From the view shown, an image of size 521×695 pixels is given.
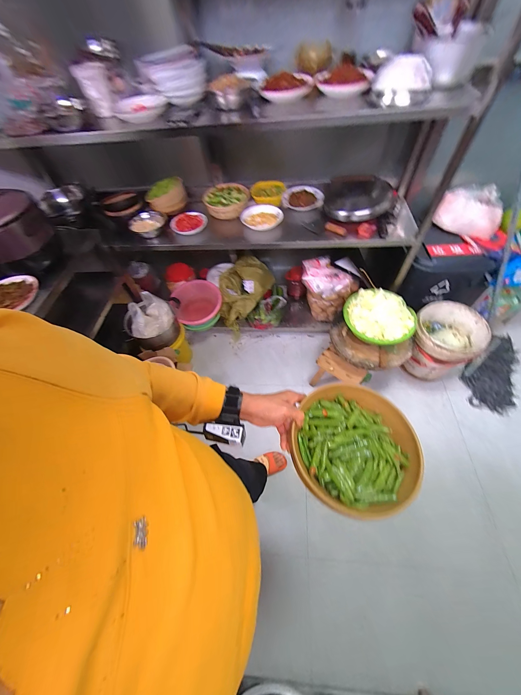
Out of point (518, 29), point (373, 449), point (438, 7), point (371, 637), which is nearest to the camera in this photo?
point (373, 449)

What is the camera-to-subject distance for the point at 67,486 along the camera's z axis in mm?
155

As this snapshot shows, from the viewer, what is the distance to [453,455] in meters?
1.329

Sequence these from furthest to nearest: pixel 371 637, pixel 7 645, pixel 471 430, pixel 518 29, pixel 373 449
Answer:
pixel 471 430, pixel 371 637, pixel 518 29, pixel 373 449, pixel 7 645

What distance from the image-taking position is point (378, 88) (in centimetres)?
75.9

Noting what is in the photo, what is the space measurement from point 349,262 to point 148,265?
134.0cm

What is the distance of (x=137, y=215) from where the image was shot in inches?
49.48

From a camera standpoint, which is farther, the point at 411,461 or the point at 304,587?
the point at 304,587

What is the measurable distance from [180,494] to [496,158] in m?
1.728

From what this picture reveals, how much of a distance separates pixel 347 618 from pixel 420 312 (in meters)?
1.380

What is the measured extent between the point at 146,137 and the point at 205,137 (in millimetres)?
204

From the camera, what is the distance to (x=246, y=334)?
5.596 ft

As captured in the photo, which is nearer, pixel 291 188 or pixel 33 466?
pixel 33 466

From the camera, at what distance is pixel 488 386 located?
4.512 ft

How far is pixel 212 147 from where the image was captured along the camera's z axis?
909mm

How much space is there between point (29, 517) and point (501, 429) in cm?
185.2

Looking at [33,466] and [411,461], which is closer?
[33,466]

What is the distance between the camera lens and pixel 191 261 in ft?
5.669

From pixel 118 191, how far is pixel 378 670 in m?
2.351

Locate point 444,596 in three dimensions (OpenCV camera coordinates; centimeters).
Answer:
(74.7, 101.1, 101.9)

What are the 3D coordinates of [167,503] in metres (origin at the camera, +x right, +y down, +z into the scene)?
(-0.076, 0.127, 0.204)

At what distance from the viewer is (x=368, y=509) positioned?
1.343 ft

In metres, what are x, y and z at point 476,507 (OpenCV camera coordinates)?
(1.033, 0.767, 1.204)
